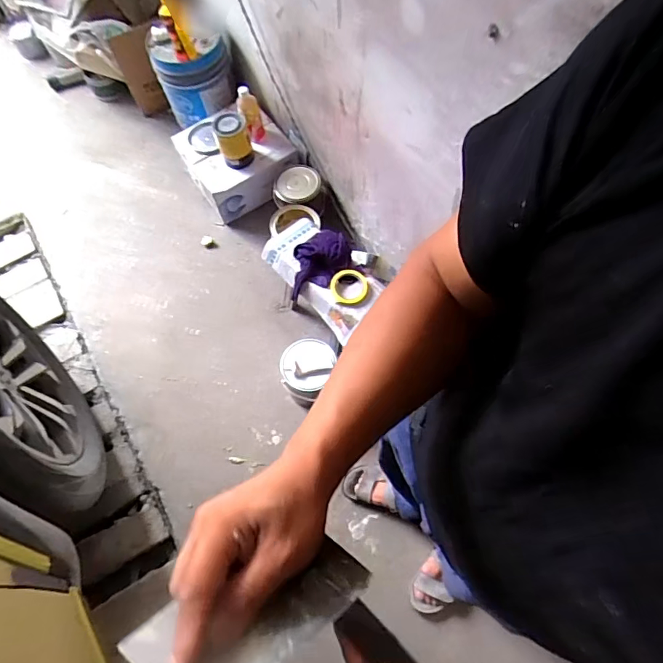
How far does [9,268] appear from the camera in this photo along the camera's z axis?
1625 mm

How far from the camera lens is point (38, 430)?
3.455 feet

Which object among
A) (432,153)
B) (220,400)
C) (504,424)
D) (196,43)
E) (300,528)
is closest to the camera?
(300,528)

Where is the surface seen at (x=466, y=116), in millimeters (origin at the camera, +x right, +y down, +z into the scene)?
(242, -386, 830)

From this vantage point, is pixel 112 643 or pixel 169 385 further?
pixel 169 385

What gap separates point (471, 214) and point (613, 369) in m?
0.15

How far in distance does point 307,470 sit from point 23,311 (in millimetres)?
1598

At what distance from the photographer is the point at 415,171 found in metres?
1.08

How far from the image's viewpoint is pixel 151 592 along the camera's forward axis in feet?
4.06

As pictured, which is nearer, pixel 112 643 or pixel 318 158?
pixel 112 643

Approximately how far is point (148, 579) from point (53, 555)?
526 mm

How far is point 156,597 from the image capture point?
4.053 feet

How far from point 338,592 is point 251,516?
74 millimetres

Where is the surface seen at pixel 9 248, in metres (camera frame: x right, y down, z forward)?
(-1.177, -0.301, 1.686)

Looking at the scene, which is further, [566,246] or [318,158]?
[318,158]

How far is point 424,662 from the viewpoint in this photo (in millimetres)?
1128

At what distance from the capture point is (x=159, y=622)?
10.50 inches

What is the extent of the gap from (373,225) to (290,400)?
0.59 metres

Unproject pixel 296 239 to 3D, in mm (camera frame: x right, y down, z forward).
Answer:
(-102, -265, 1330)

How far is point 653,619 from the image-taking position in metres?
0.23

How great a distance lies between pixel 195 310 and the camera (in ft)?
4.98

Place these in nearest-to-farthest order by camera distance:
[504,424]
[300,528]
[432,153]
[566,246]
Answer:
1. [566,246]
2. [300,528]
3. [504,424]
4. [432,153]

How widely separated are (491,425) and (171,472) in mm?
1166
